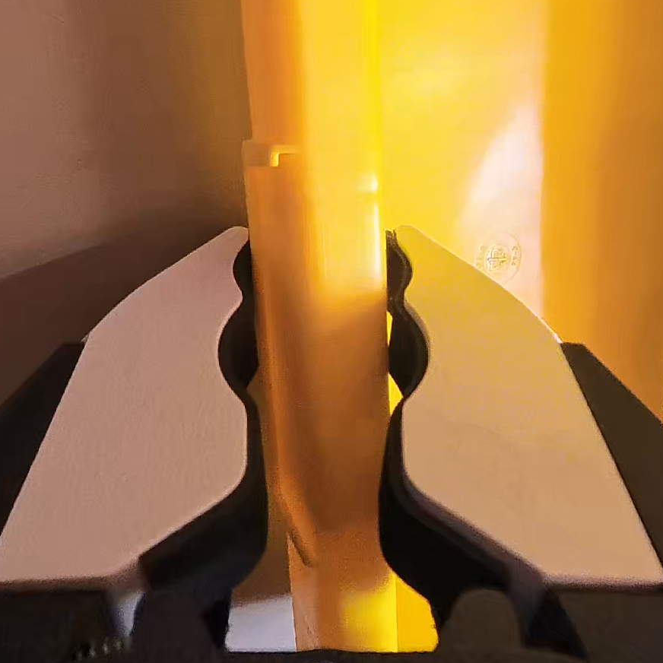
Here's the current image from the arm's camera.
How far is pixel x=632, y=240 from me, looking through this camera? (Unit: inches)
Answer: 7.3
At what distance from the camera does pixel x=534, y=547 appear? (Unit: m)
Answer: 0.068
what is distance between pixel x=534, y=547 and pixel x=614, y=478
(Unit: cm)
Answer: 1.5
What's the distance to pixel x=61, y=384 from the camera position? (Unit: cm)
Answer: 8.7
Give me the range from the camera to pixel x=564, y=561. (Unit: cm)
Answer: 6.7
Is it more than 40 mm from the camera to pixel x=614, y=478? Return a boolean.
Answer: true
